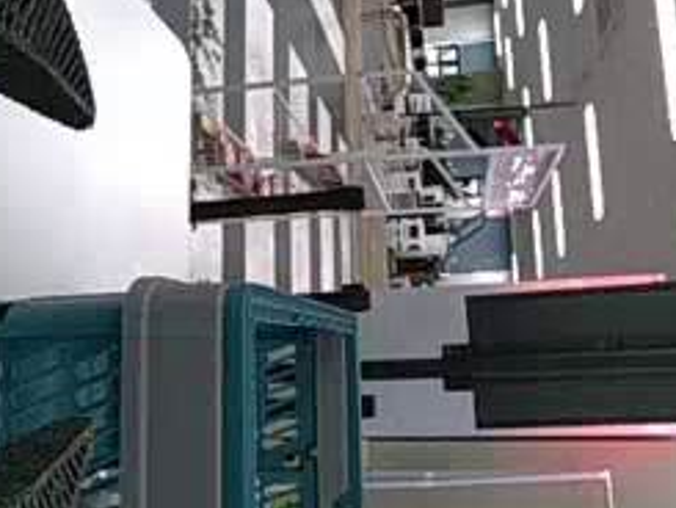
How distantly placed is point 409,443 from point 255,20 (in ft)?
9.41

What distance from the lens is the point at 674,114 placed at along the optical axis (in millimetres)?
4086

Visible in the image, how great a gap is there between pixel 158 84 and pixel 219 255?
2.43 m

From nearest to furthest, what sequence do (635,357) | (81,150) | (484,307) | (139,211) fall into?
(81,150) → (139,211) → (635,357) → (484,307)

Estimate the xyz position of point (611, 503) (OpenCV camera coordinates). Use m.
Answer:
(0.833, 0.764, 1.806)

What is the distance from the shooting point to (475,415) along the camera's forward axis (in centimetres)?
150.7

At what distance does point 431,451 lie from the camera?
7.012ft

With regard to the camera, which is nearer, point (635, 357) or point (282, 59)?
point (635, 357)

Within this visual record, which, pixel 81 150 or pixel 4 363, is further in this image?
pixel 81 150

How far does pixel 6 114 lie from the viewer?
1.617 ft

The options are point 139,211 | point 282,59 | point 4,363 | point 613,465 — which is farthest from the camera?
point 282,59

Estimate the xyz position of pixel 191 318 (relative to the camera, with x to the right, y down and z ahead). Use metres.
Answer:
(-0.068, 0.030, 0.278)

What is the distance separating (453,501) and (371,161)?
48.28 inches

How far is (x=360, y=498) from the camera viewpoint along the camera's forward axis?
530mm

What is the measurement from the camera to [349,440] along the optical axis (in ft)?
1.76

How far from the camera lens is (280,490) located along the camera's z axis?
54.7 centimetres

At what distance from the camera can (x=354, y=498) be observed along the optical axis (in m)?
0.53

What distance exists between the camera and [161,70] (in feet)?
2.51

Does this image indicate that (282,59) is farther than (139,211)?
Yes

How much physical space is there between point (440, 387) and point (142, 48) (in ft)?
5.84

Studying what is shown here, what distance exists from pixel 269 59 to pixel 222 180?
229.8 cm

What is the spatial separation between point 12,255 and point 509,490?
197.4 centimetres

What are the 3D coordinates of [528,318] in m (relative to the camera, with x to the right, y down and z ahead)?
(0.473, 0.162, 1.492)
